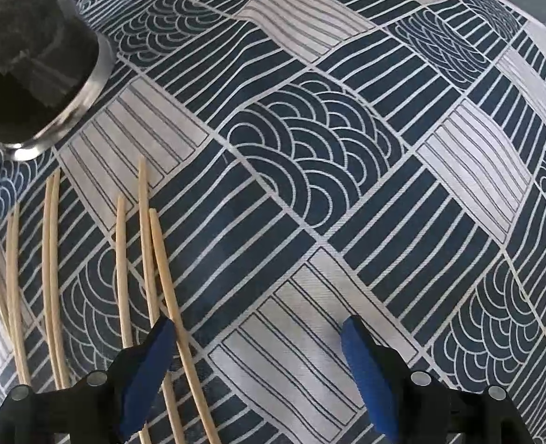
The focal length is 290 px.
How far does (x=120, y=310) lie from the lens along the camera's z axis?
120 millimetres

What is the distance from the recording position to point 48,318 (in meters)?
0.118

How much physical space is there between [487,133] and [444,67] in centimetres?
5.6

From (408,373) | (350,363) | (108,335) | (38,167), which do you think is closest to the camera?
(408,373)

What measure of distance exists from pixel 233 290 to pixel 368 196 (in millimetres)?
77

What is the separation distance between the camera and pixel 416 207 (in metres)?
0.134

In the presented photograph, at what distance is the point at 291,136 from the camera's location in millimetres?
142

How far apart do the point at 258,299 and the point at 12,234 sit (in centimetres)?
16.4

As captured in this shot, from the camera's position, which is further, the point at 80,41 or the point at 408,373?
the point at 80,41

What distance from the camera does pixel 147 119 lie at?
0.146 m

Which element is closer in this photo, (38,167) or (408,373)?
(408,373)

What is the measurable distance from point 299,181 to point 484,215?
109 millimetres

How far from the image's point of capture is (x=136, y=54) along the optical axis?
6.28 inches

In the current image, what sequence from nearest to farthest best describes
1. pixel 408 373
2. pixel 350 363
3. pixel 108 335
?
1. pixel 408 373
2. pixel 350 363
3. pixel 108 335

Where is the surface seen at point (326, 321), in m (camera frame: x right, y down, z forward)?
(0.024, 0.044, 0.122)

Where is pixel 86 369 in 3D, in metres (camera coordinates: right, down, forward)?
(-0.098, 0.077, 0.115)

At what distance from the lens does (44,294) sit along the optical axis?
0.120m

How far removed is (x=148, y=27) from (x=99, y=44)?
4.0 centimetres

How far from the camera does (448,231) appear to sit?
5.15 inches

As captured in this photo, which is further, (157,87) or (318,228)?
(157,87)

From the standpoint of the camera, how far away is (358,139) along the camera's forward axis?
142 millimetres

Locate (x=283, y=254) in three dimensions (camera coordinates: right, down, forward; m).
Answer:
(0.005, 0.014, 0.128)

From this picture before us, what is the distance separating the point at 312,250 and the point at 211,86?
106 millimetres
